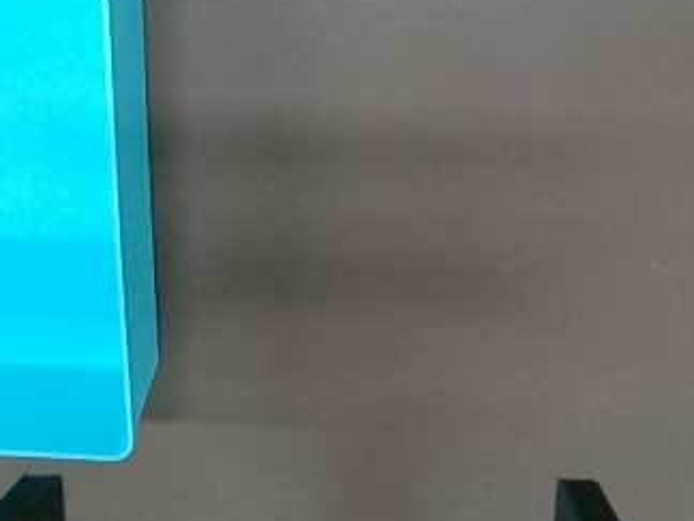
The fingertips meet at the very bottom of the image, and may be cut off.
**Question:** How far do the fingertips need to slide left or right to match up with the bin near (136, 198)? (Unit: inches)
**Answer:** Left by 5.4 inches.

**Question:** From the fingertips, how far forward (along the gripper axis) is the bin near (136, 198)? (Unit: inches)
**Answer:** 14.6 inches.

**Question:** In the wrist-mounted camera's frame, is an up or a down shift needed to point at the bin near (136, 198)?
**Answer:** Up.

